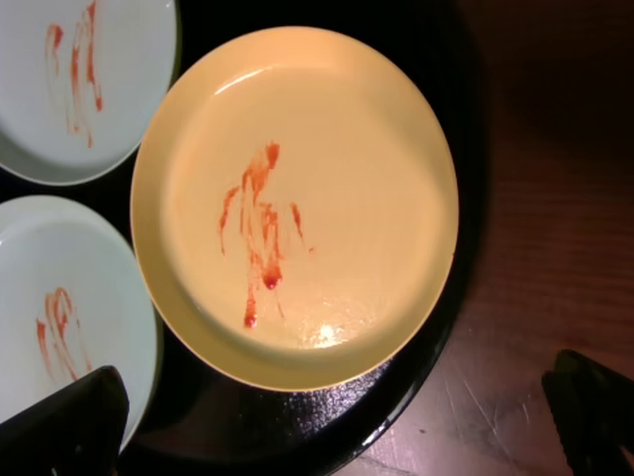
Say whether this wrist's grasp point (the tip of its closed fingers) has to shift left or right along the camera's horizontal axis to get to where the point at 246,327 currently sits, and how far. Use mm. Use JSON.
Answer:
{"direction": "left", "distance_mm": 42}

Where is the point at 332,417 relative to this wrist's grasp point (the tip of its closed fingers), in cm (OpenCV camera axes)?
(0.7, 6.1, 13.4)

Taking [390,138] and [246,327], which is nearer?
[390,138]

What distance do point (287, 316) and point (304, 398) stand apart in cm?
4.6

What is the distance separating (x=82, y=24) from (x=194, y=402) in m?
0.240

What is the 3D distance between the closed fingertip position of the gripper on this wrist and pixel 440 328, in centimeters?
12.6

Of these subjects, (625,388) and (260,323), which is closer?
(625,388)

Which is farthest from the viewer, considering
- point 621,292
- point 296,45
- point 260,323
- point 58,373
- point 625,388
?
point 58,373

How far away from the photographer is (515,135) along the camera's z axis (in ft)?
0.644

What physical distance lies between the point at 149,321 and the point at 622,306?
243 mm

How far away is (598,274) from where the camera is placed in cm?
18.7

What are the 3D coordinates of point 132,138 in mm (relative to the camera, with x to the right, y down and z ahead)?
(-111, -60, 259)

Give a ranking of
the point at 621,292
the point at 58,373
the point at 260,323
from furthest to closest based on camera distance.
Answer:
1. the point at 58,373
2. the point at 260,323
3. the point at 621,292

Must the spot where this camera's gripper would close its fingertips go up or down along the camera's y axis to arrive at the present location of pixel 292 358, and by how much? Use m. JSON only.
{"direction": "down", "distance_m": 0.031}

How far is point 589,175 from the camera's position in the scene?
186mm

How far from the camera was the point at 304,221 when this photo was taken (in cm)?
22.7

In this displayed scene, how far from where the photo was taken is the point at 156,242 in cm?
25.3

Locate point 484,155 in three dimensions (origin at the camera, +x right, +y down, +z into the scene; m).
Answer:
(0.079, -0.039, 0.201)

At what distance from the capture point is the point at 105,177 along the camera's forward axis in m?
0.272

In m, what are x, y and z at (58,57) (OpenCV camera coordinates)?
(-0.163, -0.114, 0.271)

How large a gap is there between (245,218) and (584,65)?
18.0cm

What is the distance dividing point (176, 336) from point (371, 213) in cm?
14.2

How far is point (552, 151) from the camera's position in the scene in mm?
191

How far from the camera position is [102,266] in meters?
0.272

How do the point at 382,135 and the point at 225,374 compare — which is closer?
the point at 382,135

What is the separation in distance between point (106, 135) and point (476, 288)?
0.775 feet

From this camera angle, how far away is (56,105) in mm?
278
